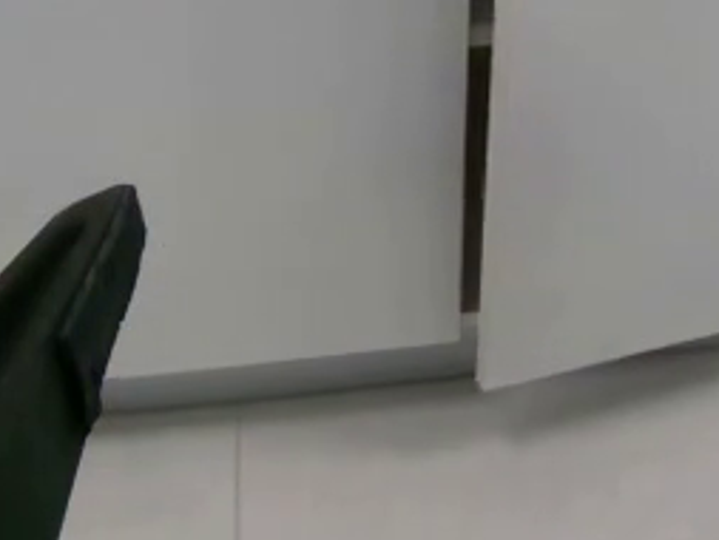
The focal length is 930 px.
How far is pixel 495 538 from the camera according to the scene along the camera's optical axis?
0.80 m

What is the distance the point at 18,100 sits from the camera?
64.1cm

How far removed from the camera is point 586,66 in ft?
2.09

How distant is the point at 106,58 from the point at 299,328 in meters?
0.28

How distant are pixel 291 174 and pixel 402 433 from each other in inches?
12.03

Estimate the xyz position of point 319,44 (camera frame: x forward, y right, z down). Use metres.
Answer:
(0.636, -0.026, -0.155)

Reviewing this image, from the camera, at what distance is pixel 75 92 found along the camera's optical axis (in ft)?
2.10

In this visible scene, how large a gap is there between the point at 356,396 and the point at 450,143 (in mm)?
318

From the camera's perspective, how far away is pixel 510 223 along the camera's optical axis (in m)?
0.72

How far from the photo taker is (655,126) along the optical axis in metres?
0.68

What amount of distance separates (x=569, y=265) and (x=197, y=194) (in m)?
0.30

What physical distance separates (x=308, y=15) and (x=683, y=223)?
35.1 centimetres

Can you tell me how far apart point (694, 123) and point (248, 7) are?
34.2 centimetres

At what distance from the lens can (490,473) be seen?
0.85 m

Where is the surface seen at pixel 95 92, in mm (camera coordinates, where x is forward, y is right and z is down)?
(643, -179, -121)

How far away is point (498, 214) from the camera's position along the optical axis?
71.0cm

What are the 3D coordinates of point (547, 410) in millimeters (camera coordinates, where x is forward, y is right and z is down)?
(890, 184, 138)

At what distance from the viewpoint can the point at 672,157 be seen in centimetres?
70.3
